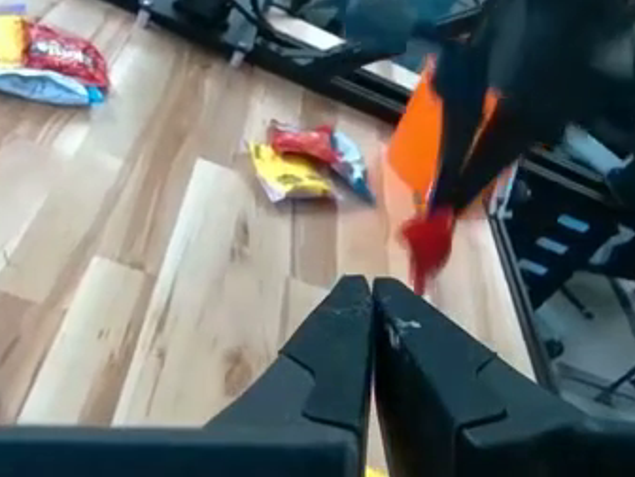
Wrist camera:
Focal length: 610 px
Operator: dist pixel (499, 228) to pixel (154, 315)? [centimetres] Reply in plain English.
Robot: roughly 41.2 centimeters
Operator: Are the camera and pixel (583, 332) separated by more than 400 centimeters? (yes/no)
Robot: No
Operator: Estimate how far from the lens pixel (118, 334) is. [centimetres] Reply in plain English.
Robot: I'd estimate 36.8 centimeters.
